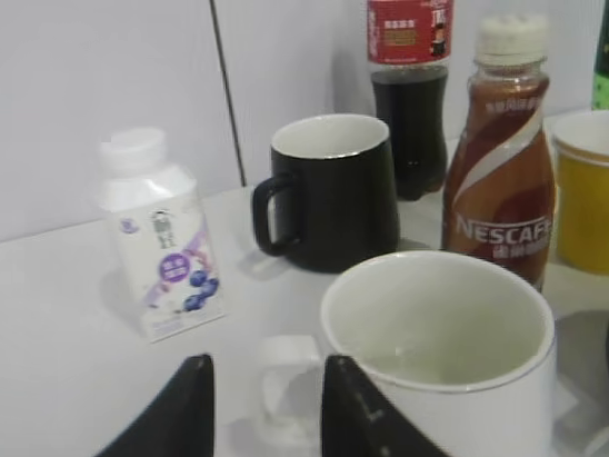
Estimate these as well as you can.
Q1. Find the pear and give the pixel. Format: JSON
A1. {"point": null}

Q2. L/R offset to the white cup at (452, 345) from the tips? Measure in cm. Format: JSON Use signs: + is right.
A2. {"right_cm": 8.4}

